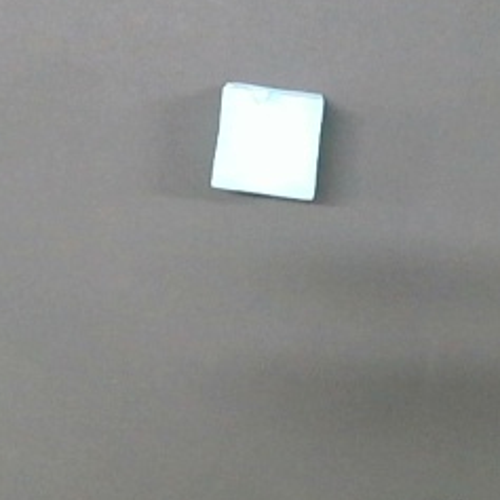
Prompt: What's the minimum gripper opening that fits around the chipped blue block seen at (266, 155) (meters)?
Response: Roughly 0.062 meters.

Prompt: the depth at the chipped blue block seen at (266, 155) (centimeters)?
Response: Roughly 51.2 centimeters.

